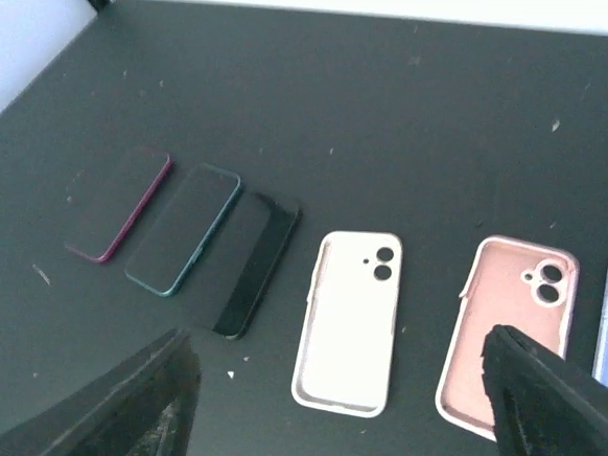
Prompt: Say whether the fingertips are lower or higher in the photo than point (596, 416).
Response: higher

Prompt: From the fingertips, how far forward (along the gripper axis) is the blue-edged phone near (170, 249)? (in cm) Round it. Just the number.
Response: 29

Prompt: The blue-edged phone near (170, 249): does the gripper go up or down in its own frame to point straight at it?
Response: down

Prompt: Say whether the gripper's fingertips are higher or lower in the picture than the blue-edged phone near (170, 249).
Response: lower

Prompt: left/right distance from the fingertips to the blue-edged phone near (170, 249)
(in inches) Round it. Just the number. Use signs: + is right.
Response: -7

